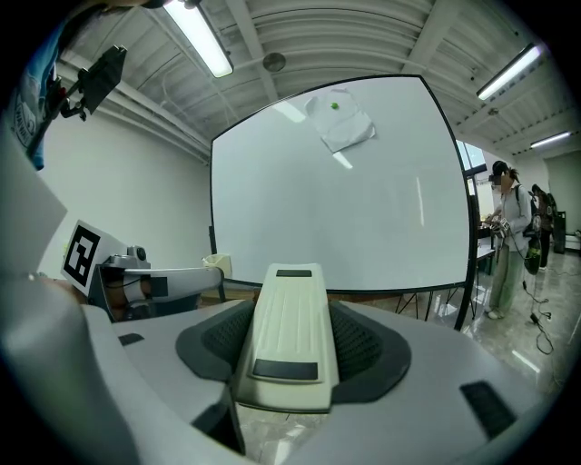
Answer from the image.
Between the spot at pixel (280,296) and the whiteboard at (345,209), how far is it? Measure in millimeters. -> 429 millimeters
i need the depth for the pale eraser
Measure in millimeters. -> 85 millimeters
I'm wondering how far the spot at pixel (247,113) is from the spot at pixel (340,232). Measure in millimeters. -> 2259 millimeters
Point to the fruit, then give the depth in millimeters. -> I'd need a view that shows the fruit, and this one doesn't.
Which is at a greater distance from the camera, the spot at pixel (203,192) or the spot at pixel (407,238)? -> the spot at pixel (203,192)
